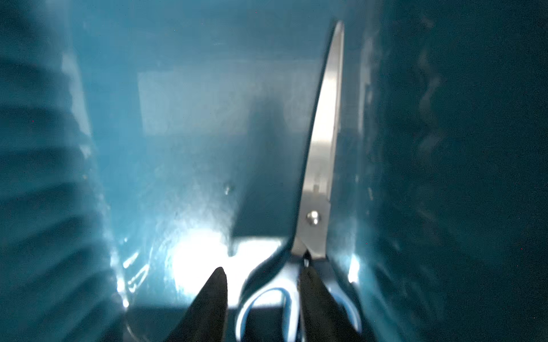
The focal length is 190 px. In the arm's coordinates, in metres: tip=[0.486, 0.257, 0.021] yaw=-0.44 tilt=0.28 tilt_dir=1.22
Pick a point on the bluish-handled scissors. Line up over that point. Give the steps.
Bluish-handled scissors: pixel (323, 133)
Going straight down, the gripper lands at: (267, 274)
Gap right in the image ≈ 0.025 m
Gap up in the image ≈ 0.065 m
Image right, in the arm's axes = (cos(yaw), sin(yaw)) = (cos(-0.44), sin(-0.44)) = (0.905, -0.426)
Image up, in the arm's axes = (-sin(yaw), cos(yaw)) = (0.426, 0.905)
Move = gap right * image right + gap up * image up = 0.025 * (0.905, -0.426) + 0.065 * (0.426, 0.905) = (0.050, 0.048) m
New position = tip + move = (0.486, 0.257) + (0.050, 0.048) = (0.536, 0.305) m
Length of the move = sqrt(0.050^2 + 0.048^2) = 0.069 m
Lined up before moving (within 0.02 m)? 0.069 >= 0.02, so no
